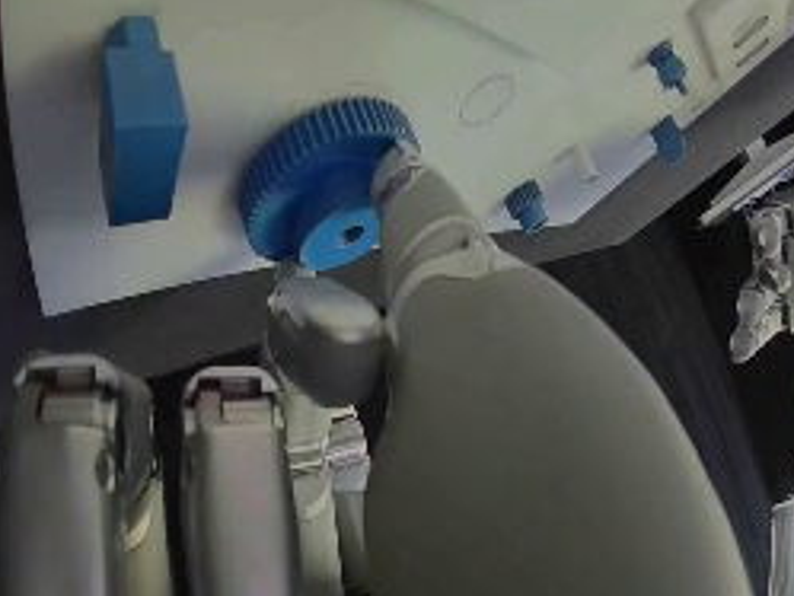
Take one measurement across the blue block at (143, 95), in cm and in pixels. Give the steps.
Real span: about 3.2 cm
Edge pixels: (143, 14), (143, 221)
Span in pixels = 221 - 14 = 207 px
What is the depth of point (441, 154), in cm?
16.7
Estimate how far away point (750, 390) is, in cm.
239.8
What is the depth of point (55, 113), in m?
0.068
